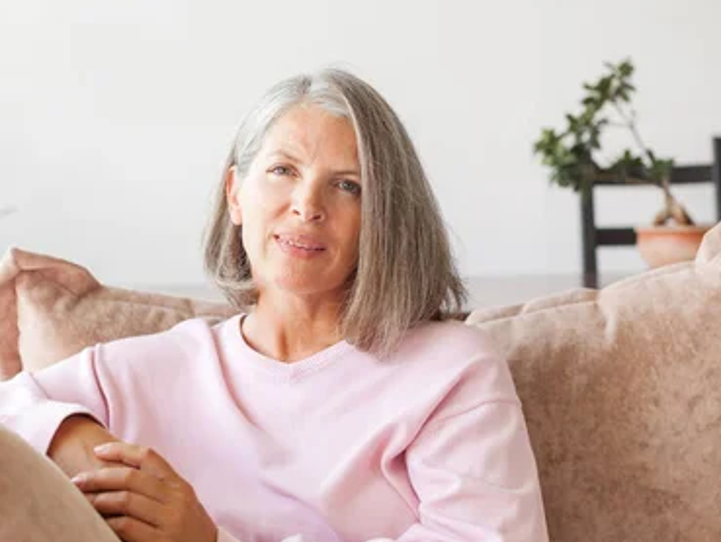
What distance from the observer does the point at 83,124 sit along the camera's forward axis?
3.59m

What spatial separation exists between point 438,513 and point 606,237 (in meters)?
2.13

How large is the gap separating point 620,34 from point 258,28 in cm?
101

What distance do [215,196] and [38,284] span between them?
0.86ft

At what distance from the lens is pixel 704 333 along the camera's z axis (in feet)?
5.22

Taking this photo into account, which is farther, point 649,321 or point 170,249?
point 170,249

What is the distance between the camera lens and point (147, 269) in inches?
142

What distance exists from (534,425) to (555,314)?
0.15m

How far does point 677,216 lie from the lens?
286 centimetres

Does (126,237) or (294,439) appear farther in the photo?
(126,237)

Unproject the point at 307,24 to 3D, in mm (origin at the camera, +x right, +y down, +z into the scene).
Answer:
(-147, -685, 3627)

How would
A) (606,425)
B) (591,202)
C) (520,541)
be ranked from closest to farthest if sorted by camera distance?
1. (520,541)
2. (606,425)
3. (591,202)

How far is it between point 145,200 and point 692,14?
1.62 metres

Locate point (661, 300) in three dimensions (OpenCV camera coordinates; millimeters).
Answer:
(373, 36, 1620)

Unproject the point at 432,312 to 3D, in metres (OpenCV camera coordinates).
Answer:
(0.08, 0.05, 1.51)

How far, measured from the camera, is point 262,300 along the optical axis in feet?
5.12

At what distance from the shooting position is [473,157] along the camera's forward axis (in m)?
3.65

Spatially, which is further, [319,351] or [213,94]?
[213,94]

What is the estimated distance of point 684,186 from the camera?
3690 millimetres

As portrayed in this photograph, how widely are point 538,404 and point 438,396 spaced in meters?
0.25

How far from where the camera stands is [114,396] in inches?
58.9

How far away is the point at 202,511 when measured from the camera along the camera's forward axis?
1237 mm

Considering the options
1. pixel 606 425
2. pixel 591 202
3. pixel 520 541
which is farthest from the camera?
pixel 591 202
